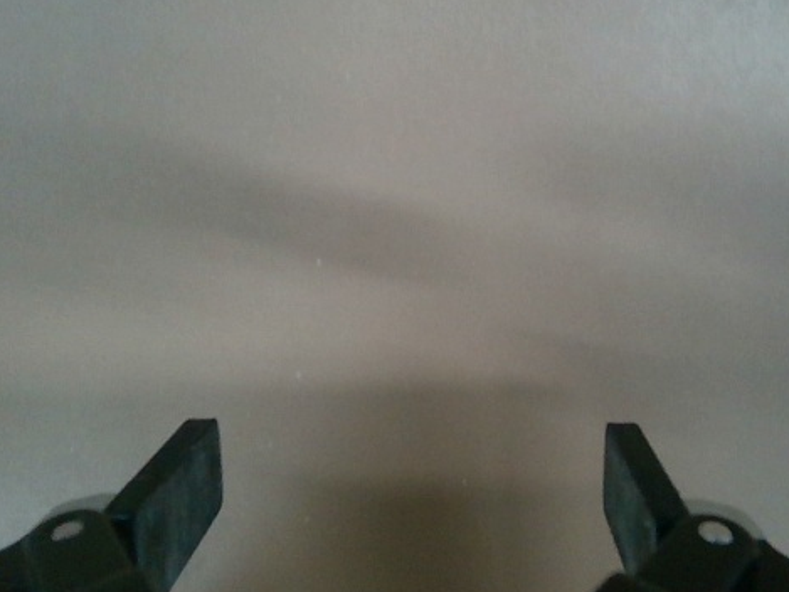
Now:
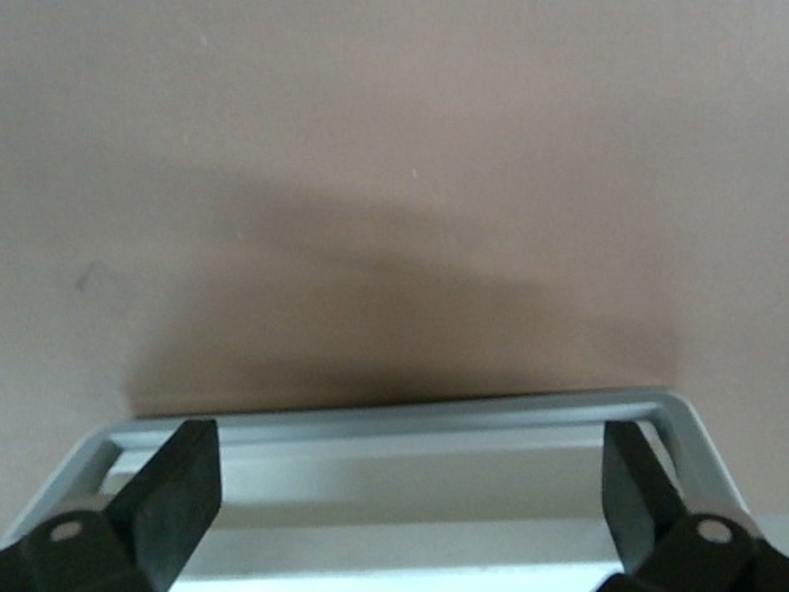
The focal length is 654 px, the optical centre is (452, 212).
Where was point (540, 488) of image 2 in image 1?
out of view
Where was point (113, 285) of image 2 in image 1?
hidden
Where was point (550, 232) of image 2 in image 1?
[574, 535]
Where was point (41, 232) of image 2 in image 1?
hidden
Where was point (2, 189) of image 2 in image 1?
[98, 475]
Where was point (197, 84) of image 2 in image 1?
[287, 410]
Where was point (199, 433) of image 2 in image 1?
on the gripper
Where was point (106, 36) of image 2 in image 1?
[214, 369]
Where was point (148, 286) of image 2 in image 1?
[217, 558]
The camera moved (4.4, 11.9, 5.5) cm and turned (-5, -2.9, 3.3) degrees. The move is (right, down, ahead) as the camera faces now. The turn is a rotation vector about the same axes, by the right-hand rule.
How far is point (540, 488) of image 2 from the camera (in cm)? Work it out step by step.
Match in image 1: out of view, so can't triangulate
Depth ≈ 30.1 cm
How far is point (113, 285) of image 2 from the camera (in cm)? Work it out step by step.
Match in image 1: hidden, so can't triangulate
Depth ≈ 29.2 cm
